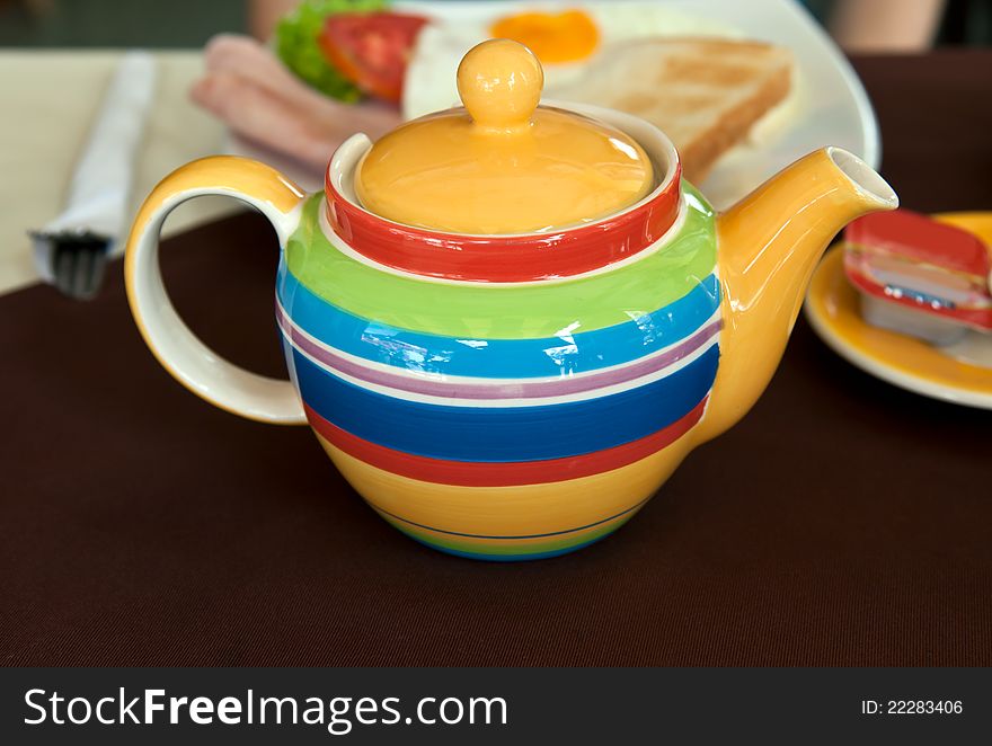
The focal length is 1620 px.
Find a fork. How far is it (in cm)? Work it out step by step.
Location: (99, 187)
Edges: (63, 291), (144, 52)
Size in pixels = √((144 - 63)² + (291 - 52)²) = 252 px
Real size ≈ 10.9 cm
Distance = focal length × real size / size in pixels = 1620 × 10.9 / 252 = 70.1 cm
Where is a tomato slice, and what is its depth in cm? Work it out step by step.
Location: (371, 49)
Edges: (320, 34), (408, 60)
Size in pixels = √((408 - 320)² + (60 - 34)²) = 92 px
Real size ≈ 4.5 cm
Distance = focal length × real size / size in pixels = 1620 × 4.5 / 92 = 79.2 cm
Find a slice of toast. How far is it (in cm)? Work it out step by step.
Location: (688, 89)
Edges: (546, 91), (787, 94)
Size in pixels = √((787 - 546)² + (94 - 91)²) = 241 px
Real size ≈ 11.2 cm
Distance = focal length × real size / size in pixels = 1620 × 11.2 / 241 = 75.3 cm
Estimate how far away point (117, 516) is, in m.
0.54
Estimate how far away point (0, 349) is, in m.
0.61
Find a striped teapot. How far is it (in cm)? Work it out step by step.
Location: (508, 310)
Edges: (142, 332), (892, 203)
Size in pixels = √((892 - 142)² + (332 - 203)²) = 761 px
Real size ≈ 22.4 cm
Distance = focal length × real size / size in pixels = 1620 × 22.4 / 761 = 47.7 cm
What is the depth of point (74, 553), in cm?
52.1
